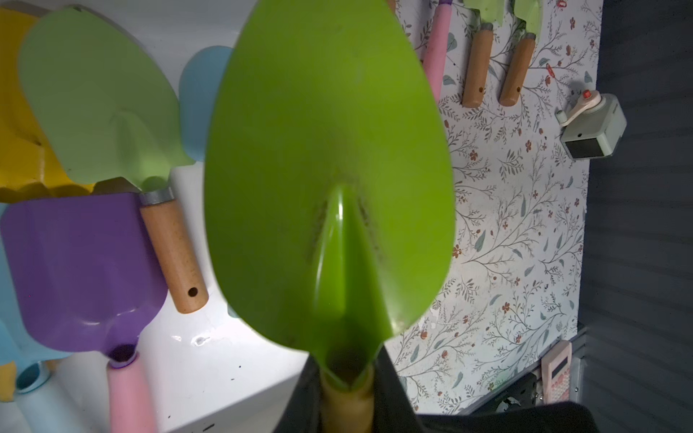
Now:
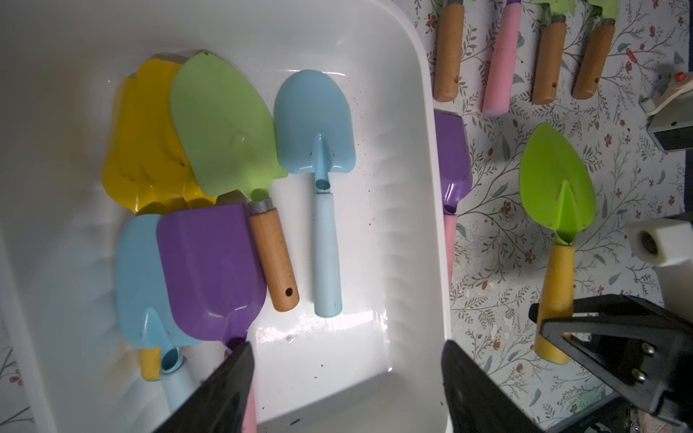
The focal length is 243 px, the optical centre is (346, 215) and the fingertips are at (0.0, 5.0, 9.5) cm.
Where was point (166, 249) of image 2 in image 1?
[11, 247]
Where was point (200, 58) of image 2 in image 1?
[68, 14]
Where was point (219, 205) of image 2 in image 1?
[99, 193]
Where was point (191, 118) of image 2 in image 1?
[50, 87]
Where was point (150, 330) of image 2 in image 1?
out of view
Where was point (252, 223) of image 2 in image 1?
[144, 216]
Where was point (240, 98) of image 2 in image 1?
[130, 70]
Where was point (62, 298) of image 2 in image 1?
out of view
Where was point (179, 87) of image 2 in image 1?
[34, 46]
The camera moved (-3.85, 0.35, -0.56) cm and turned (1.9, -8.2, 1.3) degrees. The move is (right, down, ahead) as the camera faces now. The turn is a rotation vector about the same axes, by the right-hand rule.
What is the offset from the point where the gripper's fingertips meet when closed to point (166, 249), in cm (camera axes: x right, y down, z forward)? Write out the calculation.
Same point in image 1: (11, 247)
Lens distortion: small
Corrected for the turn = (11, 247) rotated by (-1.9, 8.2, -1.3) degrees = (95, 256)
Shift in x = 95 - 166 = -71 px
Pixels from centre = 95 - 346 = -251 px
Depth = (focal length * move right - pixels from centre * move ahead) / shift = (243 * (-3.85) - (-251) * (-0.56)) / (-71) = (-935.55 - 140.56) / (-71) = -1076.11 / (-71) = 15.2 cm
Right of the camera = (x - centre x) * depth / focal length = (166 - 346) * 15.2 / 243 = -11.3 cm
Down from the camera = (y - centre y) * depth / focal length = (249 - 215) * 15.2 / 243 = 2.1 cm
From the fingertips = (right, down, depth) - fingertips = (-11.3, 2.1, 15.2) - (0.0, 5.0, 9.5) = (-11.3, -2.9, 5.7) cm
Between the fingers? no
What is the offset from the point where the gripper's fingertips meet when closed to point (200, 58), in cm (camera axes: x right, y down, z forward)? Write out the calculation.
Same point in image 1: (68, 14)
Lens distortion: small
Corrected for the turn = (68, 14) rotated by (-1.9, 8.2, -1.3) degrees = (139, 57)
Shift in x = 139 - 200 = -61 px
Pixels from centre = 139 - 346 = -207 px
Depth = (focal length * move right - pixels from centre * move ahead) / shift = (243 * (-3.85) - (-207) * (-0.56)) / (-61) = (-935.55 - 115.92) / (-61) = -1051.47 / (-61) = 17.2 cm
Right of the camera ~ -10.3 cm
Down from the camera ~ -10.5 cm
From the fingertips = (right, down, depth) - fingertips = (-10.3, -10.5, 17.2) - (0.0, 5.0, 9.5) = (-10.3, -15.5, 7.7) cm
Between the fingers? no
